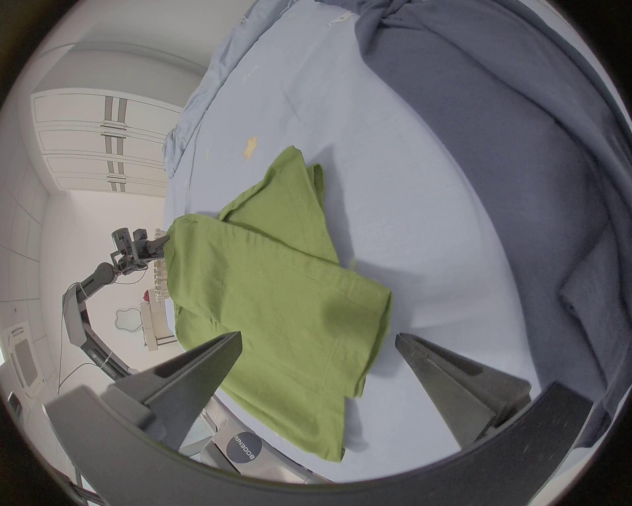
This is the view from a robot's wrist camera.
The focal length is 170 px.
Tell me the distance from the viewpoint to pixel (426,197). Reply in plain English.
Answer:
The range from the camera to pixel (426,197) is 8.2 cm.
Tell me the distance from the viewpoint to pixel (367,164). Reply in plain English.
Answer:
The range from the camera to pixel (367,164) is 10.3 cm.
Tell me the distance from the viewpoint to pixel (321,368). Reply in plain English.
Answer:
The range from the camera to pixel (321,368) is 10.1 cm.
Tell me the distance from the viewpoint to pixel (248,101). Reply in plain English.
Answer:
The range from the camera to pixel (248,101) is 21.9 cm.
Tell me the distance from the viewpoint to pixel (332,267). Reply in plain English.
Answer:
The range from the camera to pixel (332,267) is 10.6 cm.
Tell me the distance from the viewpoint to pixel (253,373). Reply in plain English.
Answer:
The range from the camera to pixel (253,373) is 16.6 cm.
